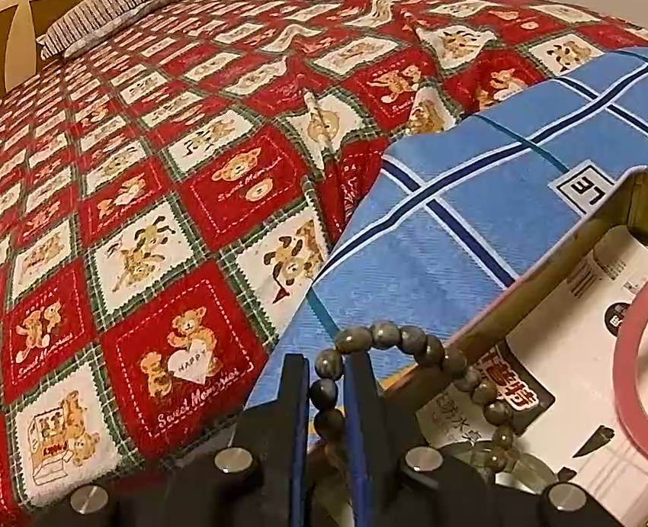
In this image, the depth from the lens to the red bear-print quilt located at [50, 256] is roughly 0.36 m.
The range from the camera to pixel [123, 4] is 1.42 m.
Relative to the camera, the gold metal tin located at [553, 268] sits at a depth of 0.16 m.
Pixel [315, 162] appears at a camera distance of 0.33 m.
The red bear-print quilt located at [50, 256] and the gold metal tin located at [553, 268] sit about 0.38 m from each other.
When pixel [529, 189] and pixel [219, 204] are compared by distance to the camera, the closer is pixel [529, 189].
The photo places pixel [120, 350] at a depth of 0.27 m.
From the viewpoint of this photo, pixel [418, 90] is 0.34 m away.
